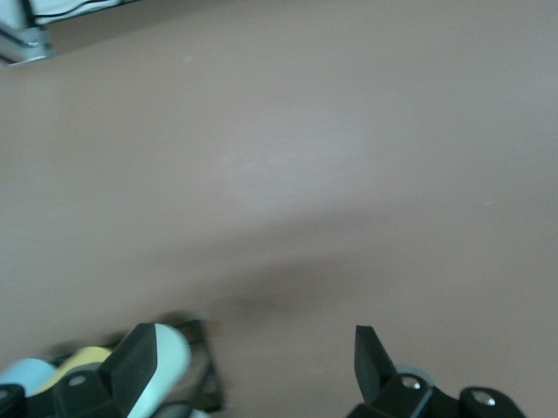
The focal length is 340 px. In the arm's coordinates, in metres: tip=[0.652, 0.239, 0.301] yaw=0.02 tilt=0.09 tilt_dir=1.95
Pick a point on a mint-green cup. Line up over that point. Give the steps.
Mint-green cup: at (170, 357)
Spot straight below the gripper: (278, 247)
Gap right in the picture ≈ -0.118 m
Gap up in the picture ≈ -0.108 m
Picture right, in the arm's axes = (cos(yaw), sin(yaw)) = (cos(0.02), sin(0.02)) = (1.000, 0.020)
Picture up, in the arm's axes = (-sin(yaw), cos(yaw)) = (-0.020, 1.000)
Move = gap right × picture right + gap up × picture up = -0.118 × (1.000, 0.020) + (-0.108) × (-0.020, 1.000) = (-0.116, -0.110) m
Goal = tip + move = (0.652, 0.239) + (-0.116, -0.110) = (0.536, 0.129) m
Length of the move = √((-0.116)² + (-0.110)²) = 0.160 m
Lined up before moving (within 0.02 m)? 0.160 ≥ 0.02, so no
